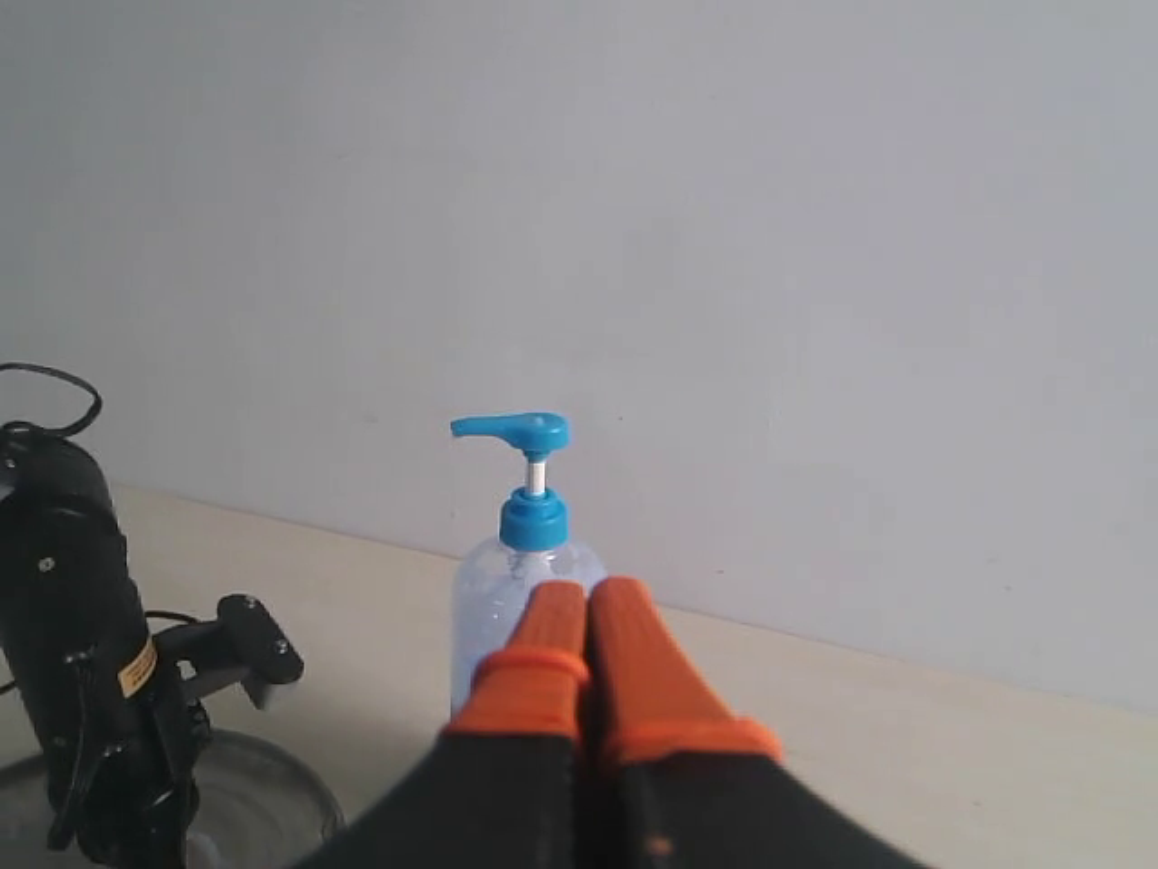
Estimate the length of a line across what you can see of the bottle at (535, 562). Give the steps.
Real size ≈ 7.4 cm
Edges: (464, 562), (599, 562)
Apparent size = 599 - 464 = 135 px
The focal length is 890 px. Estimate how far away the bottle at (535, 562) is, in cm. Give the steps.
Depth = focal length * real size / apparent size = 890 * 7.4 / 135 = 48.8 cm
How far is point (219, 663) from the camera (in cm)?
44.3
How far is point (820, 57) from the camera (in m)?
0.580
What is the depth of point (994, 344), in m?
0.605
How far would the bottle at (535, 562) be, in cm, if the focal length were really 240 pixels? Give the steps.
Depth = focal length * real size / apparent size = 240 * 7.4 / 135 = 13.2 cm
